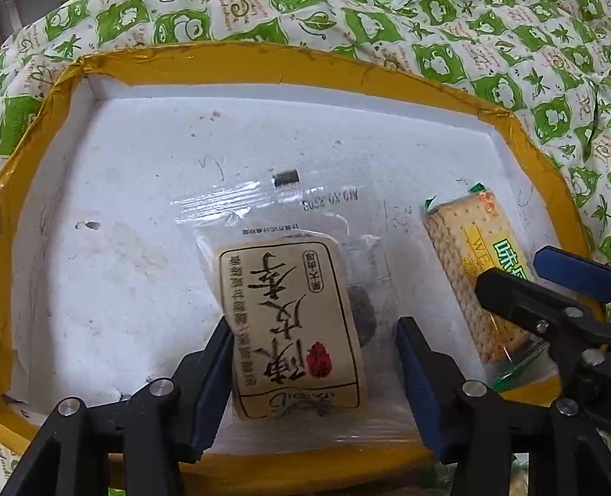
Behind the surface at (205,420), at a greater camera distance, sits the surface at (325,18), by 11.2 centimetres.
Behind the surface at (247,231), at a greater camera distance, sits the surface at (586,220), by 3.5 centimetres.
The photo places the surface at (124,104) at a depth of 16.6 centimetres.
